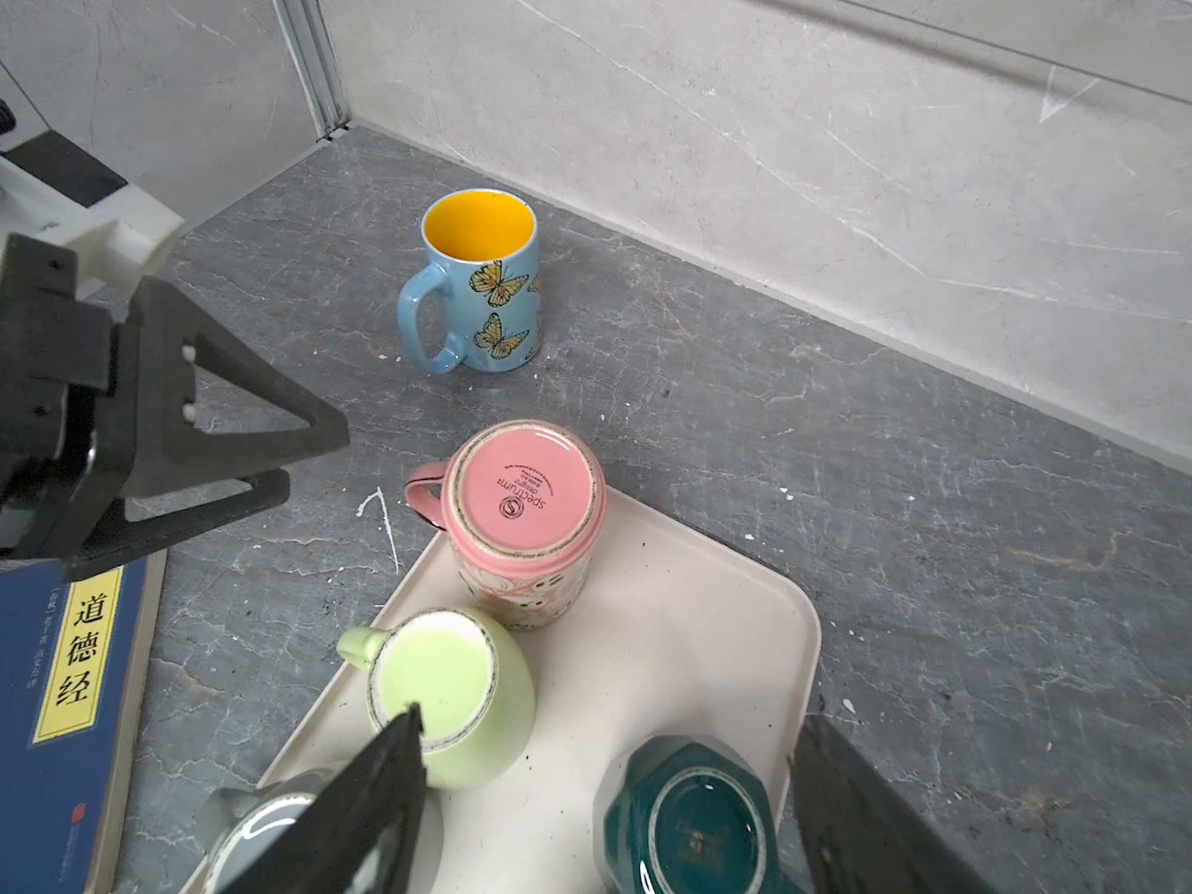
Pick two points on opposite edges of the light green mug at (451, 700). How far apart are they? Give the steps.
True size ≈ 8.4 cm
Edges: (415, 616), (486, 782)
Apparent size = sqrt((486 - 415)^2 + (782 - 616)^2) = 181 px
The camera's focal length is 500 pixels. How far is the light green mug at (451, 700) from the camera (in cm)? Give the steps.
Depth = focal length * true size / apparent size = 500 * 8.4 / 181 = 23.2 cm
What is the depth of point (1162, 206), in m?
0.380
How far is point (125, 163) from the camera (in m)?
0.504
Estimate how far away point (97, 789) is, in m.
0.264
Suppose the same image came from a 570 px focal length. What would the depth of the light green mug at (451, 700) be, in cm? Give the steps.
Depth = focal length * true size / apparent size = 570 * 8.4 / 181 = 26.5 cm
